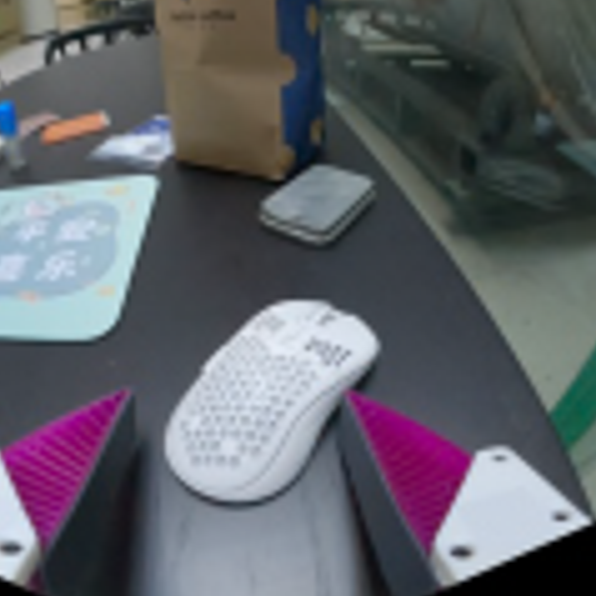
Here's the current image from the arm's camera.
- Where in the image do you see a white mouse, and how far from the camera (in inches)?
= (267, 398), 7.5 inches
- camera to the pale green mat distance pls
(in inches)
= 12.3
